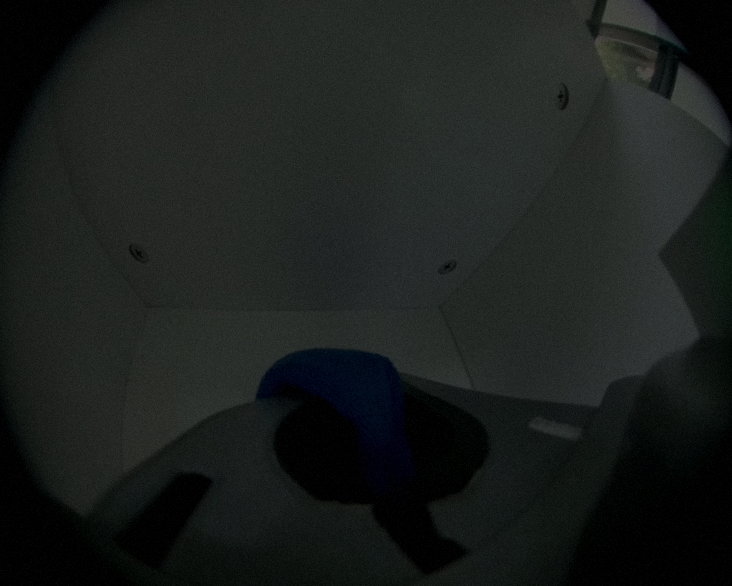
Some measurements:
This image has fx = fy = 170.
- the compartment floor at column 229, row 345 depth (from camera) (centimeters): 10
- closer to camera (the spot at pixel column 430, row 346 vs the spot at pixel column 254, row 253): spot at pixel column 254, row 253
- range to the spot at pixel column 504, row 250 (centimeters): 11
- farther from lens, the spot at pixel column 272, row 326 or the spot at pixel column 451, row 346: spot at pixel column 451, row 346
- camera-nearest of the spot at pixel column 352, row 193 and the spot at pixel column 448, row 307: spot at pixel column 352, row 193
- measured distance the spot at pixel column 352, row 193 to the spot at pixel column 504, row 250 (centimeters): 12
